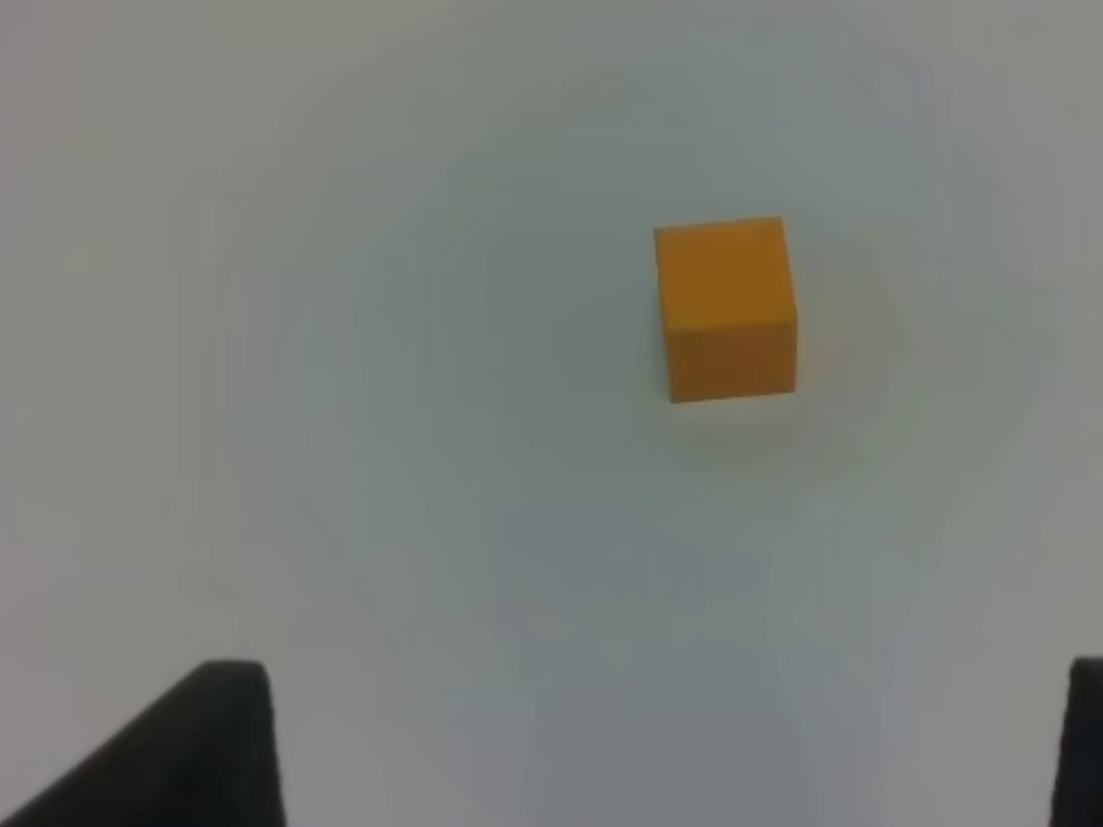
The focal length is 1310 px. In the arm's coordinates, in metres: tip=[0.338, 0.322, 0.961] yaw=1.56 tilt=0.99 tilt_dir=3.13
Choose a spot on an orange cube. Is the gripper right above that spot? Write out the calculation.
Orange cube: pixel (724, 307)
Going straight down, the gripper lands: below the image
Gap right in the image ≈ 0.021 m
Gap up in the image ≈ 0.187 m
Image right, in the arm's axes = (cos(yaw), sin(yaw)) = (cos(1.56), sin(1.56)) = (0.011, 1.000)
Image up, in the arm's axes = (-sin(yaw), cos(yaw)) = (-1.000, 0.011)
Move = gap right × image right + gap up × image up = 0.021 × (0.011, 1.000) + 0.187 × (-1.000, 0.011) = (-0.187, 0.023) m
Goal = tip + move = (0.338, 0.322) + (-0.187, 0.023) = (0.151, 0.345) m
Length of the move = √((-0.187)² + 0.023²) = 0.188 m
Lined up (within 0.02 m)? 0.188 ≥ 0.02, so no
